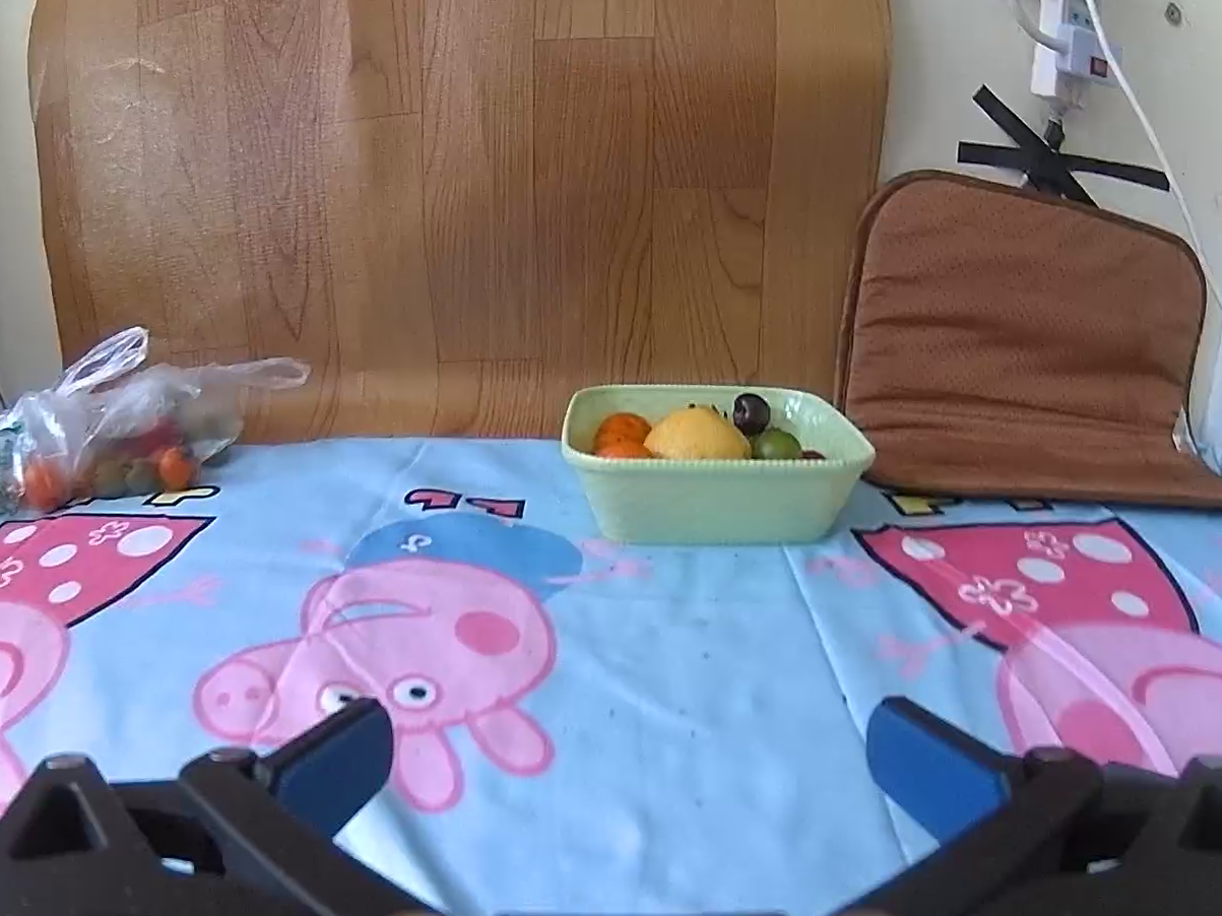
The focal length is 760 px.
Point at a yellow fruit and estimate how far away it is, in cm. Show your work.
Pixel: (691, 434)
Opposite edges: (650, 432), (741, 434)
Size in the image = sqrt((741 - 650)^2 + (434 - 432)^2) = 91 px
Physical size: about 5.0 cm
Depth = focal length * physical size / size in the image = 760 * 5.0 / 91 = 41.8 cm
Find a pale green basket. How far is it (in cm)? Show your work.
Pixel: (708, 503)
Opposite edges: (571, 464), (870, 464)
Size in the image = 870 - 571 = 299 px
Physical size: about 15.4 cm
Depth = focal length * physical size / size in the image = 760 * 15.4 / 299 = 39.1 cm
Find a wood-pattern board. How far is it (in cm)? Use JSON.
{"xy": [481, 127], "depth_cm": 50.0}
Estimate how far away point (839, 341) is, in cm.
58.8
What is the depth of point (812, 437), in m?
0.496
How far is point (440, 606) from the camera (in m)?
0.350
